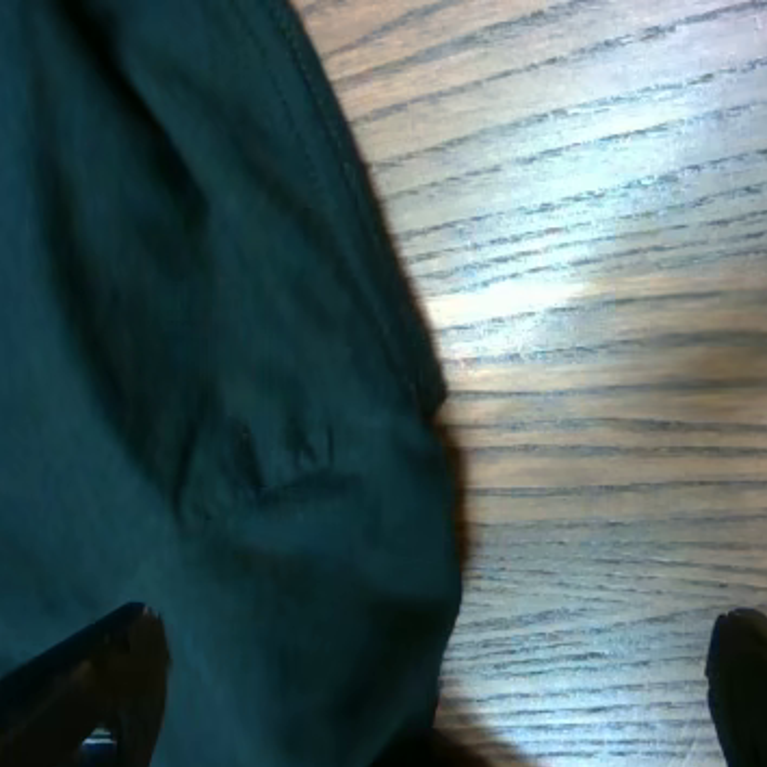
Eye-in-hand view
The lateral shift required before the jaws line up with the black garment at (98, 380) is 3.3 inches left.
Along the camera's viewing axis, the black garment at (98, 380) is 6.8 inches out.
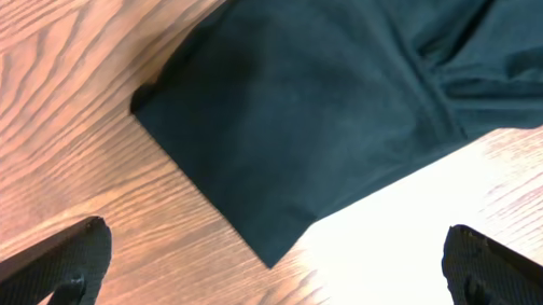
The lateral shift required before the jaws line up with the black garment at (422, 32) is 4.0 inches right.
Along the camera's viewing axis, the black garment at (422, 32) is 9.8 inches out.
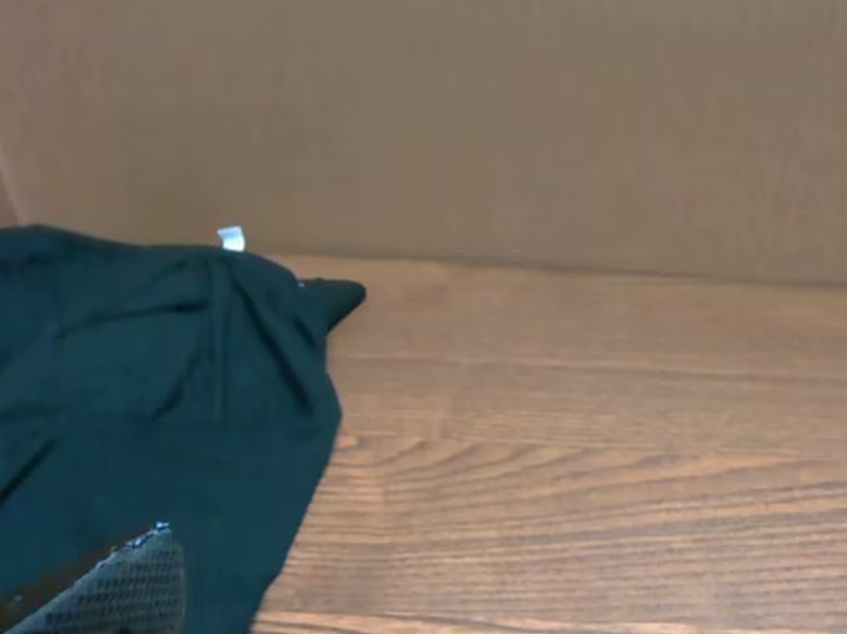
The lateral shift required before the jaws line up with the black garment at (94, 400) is 8.6 inches left.
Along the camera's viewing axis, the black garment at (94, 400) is 14.0 inches out.
